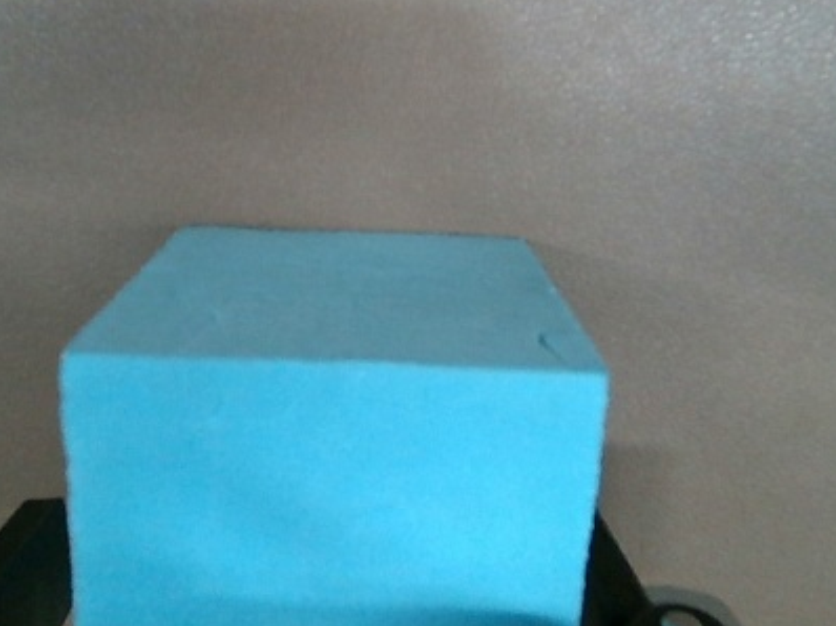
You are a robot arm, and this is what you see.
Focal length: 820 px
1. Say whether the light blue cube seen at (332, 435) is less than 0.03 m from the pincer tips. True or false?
false
